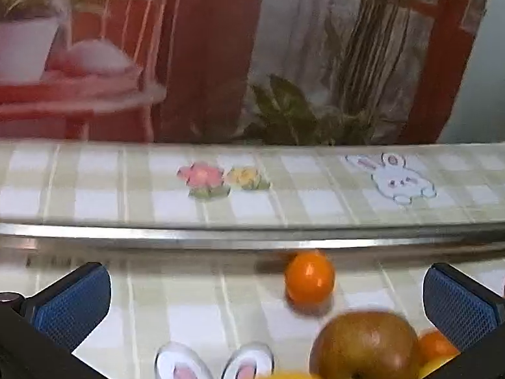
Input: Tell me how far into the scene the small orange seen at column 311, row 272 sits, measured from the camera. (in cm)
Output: 32.3 centimetres
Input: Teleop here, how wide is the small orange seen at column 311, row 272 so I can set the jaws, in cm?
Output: 3.4 centimetres
